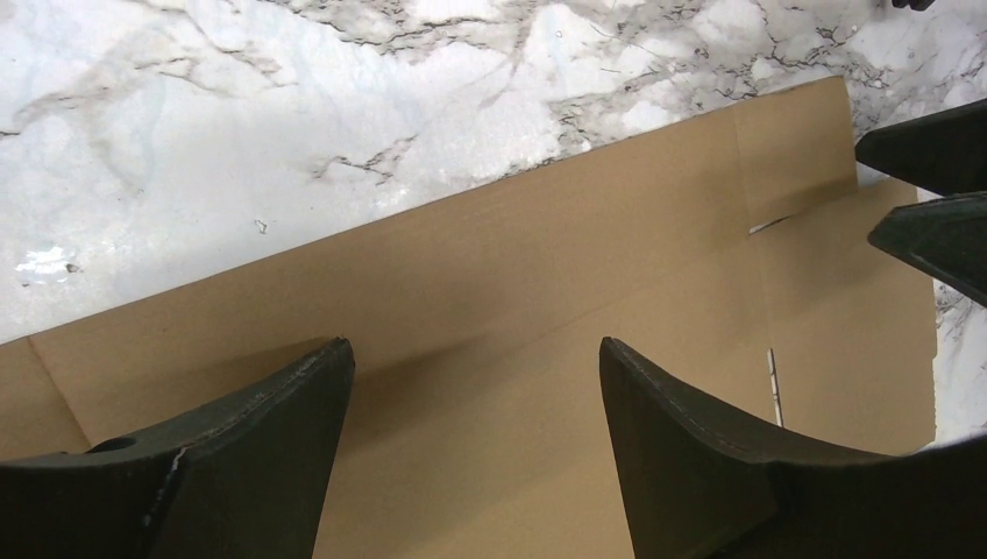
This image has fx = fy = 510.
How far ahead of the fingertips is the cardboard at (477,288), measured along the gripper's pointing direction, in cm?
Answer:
Only counting the approach direction, the cardboard at (477,288) is forward of the fingertip plane by 2.9 cm.
